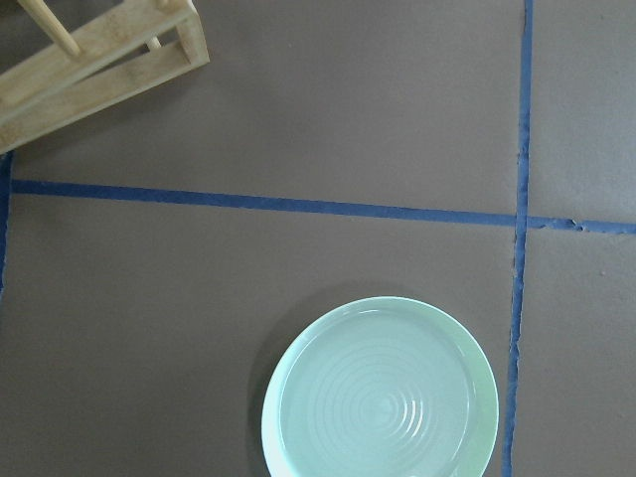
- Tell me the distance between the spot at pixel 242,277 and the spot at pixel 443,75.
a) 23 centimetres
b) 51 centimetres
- a)
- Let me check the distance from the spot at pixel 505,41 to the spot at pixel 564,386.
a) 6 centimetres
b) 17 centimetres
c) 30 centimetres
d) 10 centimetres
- c)
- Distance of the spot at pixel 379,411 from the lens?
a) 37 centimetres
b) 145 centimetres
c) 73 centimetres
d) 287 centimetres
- a)
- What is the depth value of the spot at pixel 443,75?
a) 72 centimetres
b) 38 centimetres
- b)
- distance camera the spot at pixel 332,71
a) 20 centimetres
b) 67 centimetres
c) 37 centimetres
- c)
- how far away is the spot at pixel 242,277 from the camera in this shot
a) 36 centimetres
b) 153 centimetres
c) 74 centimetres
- a)
